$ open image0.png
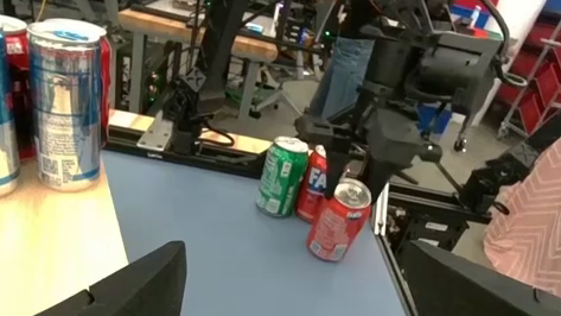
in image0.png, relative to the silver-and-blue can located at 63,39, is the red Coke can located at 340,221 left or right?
right
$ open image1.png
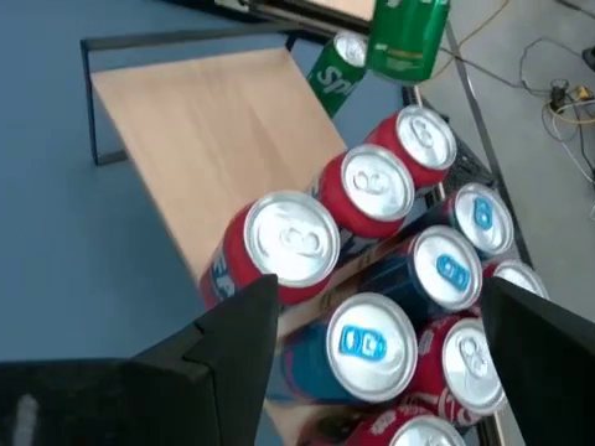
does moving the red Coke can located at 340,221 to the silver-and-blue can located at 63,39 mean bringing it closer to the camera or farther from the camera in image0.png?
closer
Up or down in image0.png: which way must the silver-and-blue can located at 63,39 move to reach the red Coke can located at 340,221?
down
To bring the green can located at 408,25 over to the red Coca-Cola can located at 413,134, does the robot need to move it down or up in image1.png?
down
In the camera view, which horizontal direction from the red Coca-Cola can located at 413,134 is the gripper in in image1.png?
left
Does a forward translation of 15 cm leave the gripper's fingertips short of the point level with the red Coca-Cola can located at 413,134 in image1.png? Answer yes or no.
yes
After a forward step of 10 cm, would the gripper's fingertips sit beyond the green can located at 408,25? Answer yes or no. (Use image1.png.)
no
